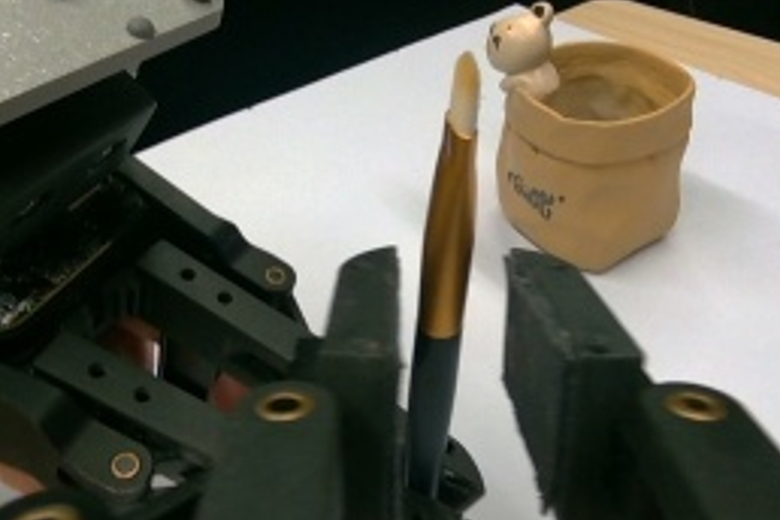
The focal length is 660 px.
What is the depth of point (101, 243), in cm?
14.7
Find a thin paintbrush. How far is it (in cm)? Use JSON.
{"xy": [448, 213], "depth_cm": 9.6}
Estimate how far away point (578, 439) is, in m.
0.08
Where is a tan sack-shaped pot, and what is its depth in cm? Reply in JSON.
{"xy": [597, 137], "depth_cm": 24.7}
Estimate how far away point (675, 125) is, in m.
0.25
